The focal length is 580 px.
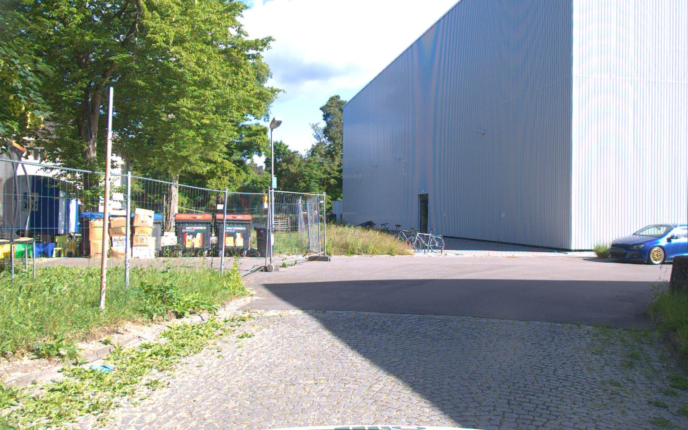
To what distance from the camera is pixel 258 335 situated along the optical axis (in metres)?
7.22

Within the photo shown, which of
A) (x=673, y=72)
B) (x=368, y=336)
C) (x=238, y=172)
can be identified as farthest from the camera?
(x=238, y=172)

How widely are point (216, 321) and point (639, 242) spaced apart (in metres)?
16.8

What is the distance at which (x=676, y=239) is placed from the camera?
20.2 meters

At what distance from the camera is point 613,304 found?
401 inches

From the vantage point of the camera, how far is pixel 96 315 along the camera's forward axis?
22.5 ft

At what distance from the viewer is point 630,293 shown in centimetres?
1193

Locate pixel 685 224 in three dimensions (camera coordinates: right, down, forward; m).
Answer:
(11.99, 0.43, 20.65)

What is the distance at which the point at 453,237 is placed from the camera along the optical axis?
36.8 m

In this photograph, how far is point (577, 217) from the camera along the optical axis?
24735 mm

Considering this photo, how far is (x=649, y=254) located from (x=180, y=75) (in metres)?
17.1

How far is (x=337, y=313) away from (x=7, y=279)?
654cm

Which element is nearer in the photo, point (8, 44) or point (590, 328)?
point (8, 44)

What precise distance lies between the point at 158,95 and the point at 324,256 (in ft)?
34.4

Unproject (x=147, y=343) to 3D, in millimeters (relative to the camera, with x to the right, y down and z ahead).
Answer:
(-2379, 1478, 6798)

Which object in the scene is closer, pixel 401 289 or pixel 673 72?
pixel 401 289

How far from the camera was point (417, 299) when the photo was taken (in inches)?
393

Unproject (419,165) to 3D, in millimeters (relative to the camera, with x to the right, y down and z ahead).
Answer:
(5335, -3375, 44132)

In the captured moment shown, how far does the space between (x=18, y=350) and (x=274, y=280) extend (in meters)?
7.77

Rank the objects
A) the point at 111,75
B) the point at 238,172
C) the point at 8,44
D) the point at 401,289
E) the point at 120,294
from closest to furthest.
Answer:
1. the point at 8,44
2. the point at 120,294
3. the point at 401,289
4. the point at 111,75
5. the point at 238,172

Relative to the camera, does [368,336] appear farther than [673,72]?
No

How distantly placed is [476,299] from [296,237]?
1533 centimetres

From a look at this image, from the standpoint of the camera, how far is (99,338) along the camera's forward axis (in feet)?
21.8
